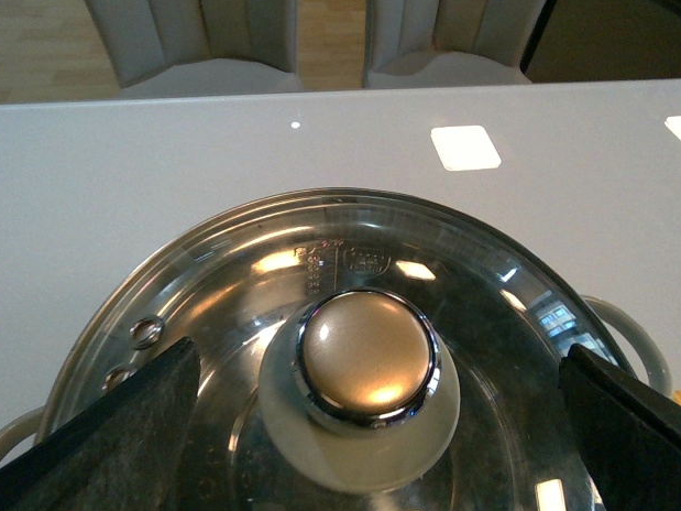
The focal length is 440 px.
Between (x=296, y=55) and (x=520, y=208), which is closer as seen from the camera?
(x=520, y=208)

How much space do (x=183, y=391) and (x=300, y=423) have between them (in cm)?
5.0

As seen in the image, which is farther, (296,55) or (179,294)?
(296,55)

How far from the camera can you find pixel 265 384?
0.467 ft

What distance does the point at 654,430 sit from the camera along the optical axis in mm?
74

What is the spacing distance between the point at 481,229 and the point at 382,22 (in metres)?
1.00

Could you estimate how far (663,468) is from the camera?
72 mm

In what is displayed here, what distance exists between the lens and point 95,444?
6.6 centimetres

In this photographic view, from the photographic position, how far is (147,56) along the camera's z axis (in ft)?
3.58

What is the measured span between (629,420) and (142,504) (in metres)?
0.09

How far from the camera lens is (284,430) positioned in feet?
0.44

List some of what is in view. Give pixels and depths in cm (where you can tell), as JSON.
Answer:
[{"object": "glass lid", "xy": [208, 269]}, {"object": "lid knob", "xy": [366, 372], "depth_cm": 12.0}]

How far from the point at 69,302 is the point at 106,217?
0.10m

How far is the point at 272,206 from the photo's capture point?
23.4cm

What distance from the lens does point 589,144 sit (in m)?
0.54

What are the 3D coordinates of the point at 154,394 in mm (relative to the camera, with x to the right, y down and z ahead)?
(-34, 26, 80)

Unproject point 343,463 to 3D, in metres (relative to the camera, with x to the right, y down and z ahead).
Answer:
(0.001, 0.060, 0.127)

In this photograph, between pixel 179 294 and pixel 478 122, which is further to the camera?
pixel 478 122
